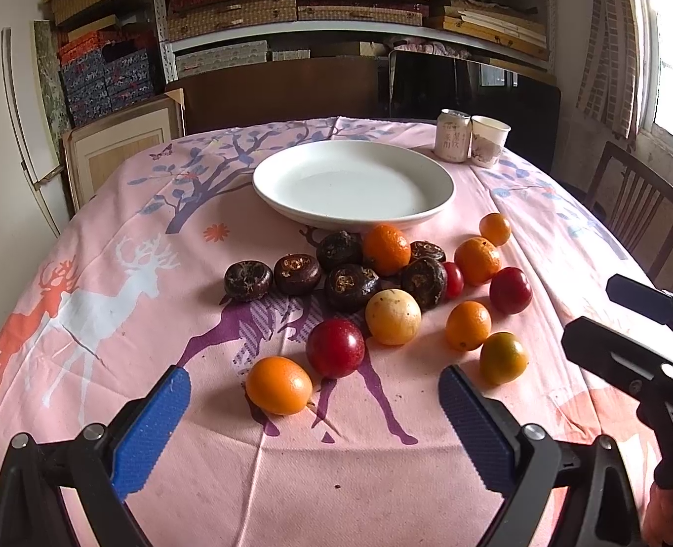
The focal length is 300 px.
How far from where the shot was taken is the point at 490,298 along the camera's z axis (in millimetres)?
243

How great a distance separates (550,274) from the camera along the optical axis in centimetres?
27.8

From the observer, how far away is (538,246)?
1.037 feet

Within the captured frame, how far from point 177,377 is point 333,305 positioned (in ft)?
0.52

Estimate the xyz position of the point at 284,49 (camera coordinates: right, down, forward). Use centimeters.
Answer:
(-20.3, -96.8, 103.5)

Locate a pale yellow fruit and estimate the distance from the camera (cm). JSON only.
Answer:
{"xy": [392, 316], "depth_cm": 20.7}

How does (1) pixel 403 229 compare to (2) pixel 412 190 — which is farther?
(2) pixel 412 190

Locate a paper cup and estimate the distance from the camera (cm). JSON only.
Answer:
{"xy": [489, 139], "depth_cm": 44.5}

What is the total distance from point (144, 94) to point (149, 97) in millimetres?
89

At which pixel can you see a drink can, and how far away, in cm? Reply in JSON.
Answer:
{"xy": [452, 135], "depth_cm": 46.5}

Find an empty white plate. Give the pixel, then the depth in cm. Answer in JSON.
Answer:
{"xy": [352, 183], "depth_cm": 40.4}

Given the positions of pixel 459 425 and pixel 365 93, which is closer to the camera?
pixel 459 425

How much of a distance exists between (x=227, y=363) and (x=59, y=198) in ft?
5.03

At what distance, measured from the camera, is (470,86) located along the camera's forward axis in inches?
41.45

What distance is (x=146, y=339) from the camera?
21.6cm

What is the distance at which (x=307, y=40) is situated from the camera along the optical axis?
3.378ft

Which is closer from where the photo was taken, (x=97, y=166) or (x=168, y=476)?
(x=168, y=476)

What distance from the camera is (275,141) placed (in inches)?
21.87

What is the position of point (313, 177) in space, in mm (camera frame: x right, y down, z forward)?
(-31, -135, 414)

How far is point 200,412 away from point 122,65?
1.53 metres

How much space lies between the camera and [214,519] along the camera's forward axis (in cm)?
12.0

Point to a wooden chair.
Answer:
[639, 206]
